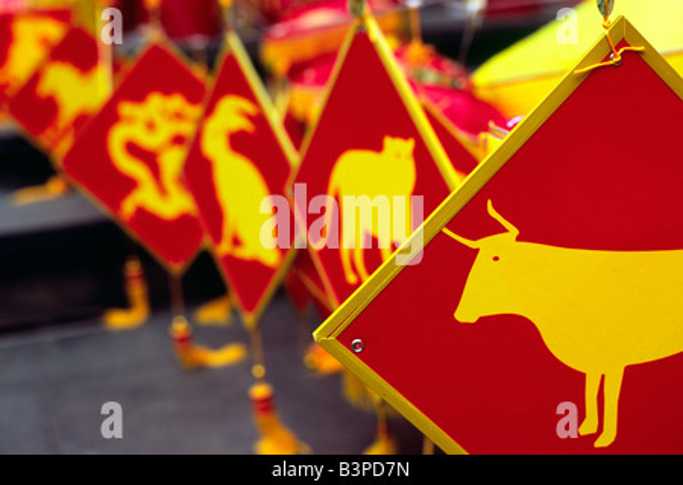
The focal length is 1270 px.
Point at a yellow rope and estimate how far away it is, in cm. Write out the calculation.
Location: (613, 50)
Edges: (583, 73), (613, 43)
Span in the image = √((613 - 583)² + (73 - 43)²) = 42 px
True span ≈ 3.9 cm
Depth = focal length · true span / span in the image = 1270 · 3.9 / 42 = 117.9 cm
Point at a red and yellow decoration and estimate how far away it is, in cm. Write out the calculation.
Location: (368, 152)
Edges: (349, 294), (374, 21)
Span in the image = √((374 - 349)² + (294 - 21)²) = 274 px
True span ≈ 30.3 cm
Depth = focal length · true span / span in the image = 1270 · 30.3 / 274 = 140.4 cm
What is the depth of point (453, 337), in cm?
122.6
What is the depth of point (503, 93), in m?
1.696
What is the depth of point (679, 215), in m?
1.198
